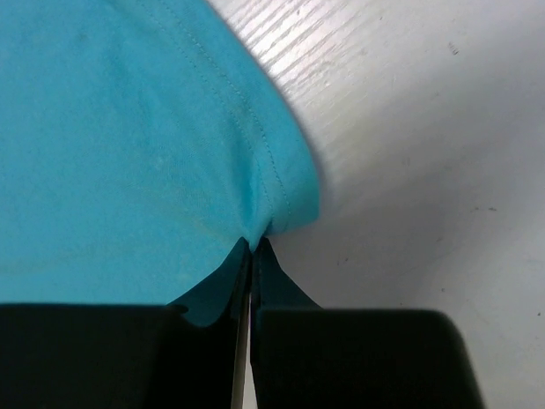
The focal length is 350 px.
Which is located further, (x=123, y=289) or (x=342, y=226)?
(x=123, y=289)

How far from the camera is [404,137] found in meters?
0.127

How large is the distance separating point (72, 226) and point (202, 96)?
89 millimetres

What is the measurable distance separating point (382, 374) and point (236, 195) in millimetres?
115

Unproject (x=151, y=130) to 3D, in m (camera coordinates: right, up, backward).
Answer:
(-0.049, 0.030, -0.140)

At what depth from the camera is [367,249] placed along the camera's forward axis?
0.464ft

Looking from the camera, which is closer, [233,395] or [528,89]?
[233,395]

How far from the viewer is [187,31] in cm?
12.8

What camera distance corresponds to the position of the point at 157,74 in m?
0.134

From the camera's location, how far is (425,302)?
144 millimetres

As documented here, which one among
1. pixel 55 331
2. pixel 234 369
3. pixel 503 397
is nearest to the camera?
pixel 55 331

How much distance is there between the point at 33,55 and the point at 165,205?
0.264 feet

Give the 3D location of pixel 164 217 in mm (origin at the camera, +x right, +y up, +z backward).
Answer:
(-48, -6, -152)

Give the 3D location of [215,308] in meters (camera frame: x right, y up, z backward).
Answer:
(-0.012, -0.023, -0.074)

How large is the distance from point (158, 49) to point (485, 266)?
6.03 inches

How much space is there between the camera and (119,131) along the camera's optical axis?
0.143 meters

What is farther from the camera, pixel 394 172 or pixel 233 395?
pixel 394 172

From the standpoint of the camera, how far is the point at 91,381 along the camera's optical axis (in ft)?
0.096

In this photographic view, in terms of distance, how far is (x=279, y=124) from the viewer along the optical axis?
13.2cm

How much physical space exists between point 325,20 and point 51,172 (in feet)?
0.434

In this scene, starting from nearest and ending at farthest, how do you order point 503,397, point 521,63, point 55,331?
point 55,331 < point 521,63 < point 503,397

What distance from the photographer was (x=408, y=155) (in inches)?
5.06
